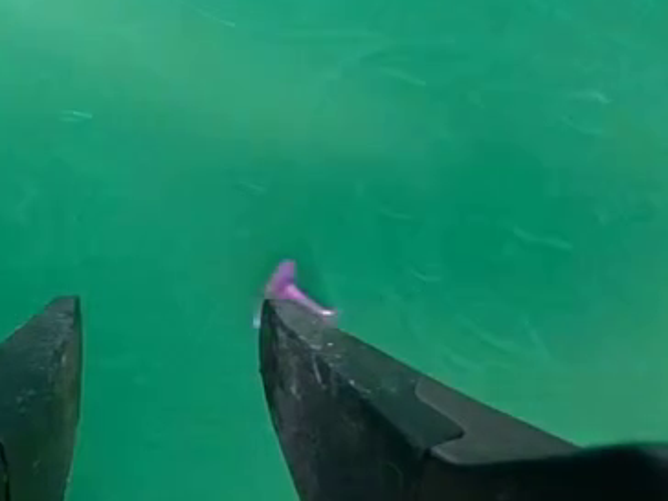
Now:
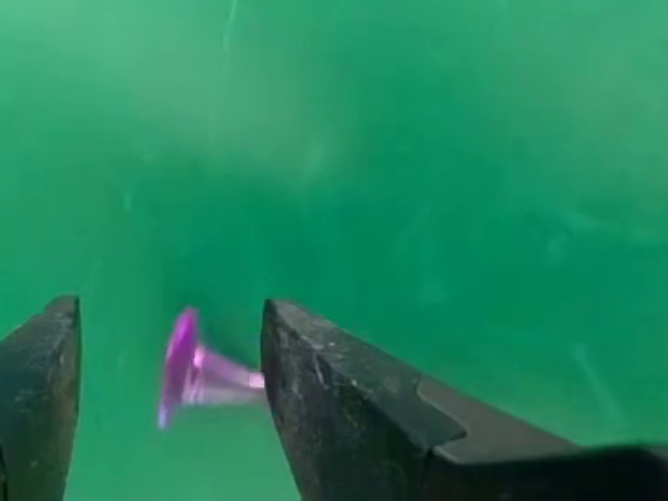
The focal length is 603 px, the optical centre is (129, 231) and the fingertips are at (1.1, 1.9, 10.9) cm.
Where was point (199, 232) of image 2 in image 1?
[299, 210]
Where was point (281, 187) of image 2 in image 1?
[373, 178]
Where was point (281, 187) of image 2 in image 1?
[373, 178]
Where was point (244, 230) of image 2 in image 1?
[331, 209]
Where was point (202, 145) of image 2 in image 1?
[293, 147]
